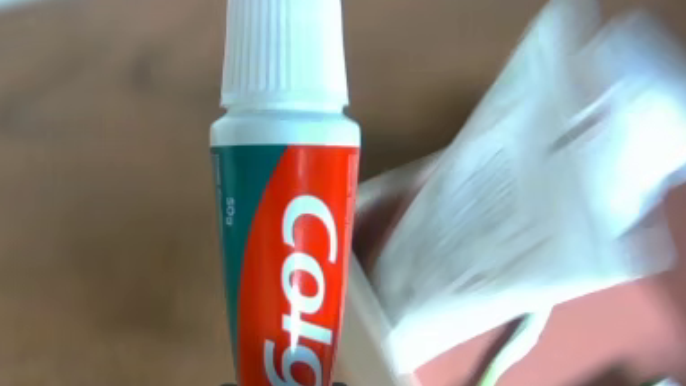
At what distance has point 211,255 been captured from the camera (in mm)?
328

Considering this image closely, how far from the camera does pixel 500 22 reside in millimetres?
449

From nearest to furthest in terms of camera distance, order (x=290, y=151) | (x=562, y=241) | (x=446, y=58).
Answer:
1. (x=290, y=151)
2. (x=562, y=241)
3. (x=446, y=58)

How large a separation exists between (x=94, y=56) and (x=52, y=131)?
0.207ft

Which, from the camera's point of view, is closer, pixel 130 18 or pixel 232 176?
pixel 232 176

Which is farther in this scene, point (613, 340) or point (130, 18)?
point (130, 18)

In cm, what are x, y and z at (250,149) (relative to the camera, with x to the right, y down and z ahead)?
(-1.2, -0.5, 7.1)

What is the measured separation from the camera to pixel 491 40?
0.44 m

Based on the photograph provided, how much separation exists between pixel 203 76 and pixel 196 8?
6.1 centimetres

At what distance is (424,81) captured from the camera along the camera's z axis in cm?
41.2

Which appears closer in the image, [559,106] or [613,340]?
[559,106]

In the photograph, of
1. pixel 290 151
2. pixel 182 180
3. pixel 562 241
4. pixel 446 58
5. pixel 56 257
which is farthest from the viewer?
pixel 446 58

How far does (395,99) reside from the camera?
40.1cm

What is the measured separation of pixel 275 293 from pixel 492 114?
5.03 inches

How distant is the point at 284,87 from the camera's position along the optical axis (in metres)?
0.07

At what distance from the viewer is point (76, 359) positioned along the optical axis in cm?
28.9

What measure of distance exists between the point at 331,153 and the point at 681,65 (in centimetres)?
46.4

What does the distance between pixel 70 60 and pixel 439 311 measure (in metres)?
0.30

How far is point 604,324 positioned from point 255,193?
1.083 ft

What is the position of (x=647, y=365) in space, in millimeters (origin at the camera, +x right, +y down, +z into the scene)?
(168, 96, 344)

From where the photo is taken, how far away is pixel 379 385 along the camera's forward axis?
245 mm

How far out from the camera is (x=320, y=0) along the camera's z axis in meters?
0.08

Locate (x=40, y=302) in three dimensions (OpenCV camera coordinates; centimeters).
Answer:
(-16.6, 6.0, 29.9)
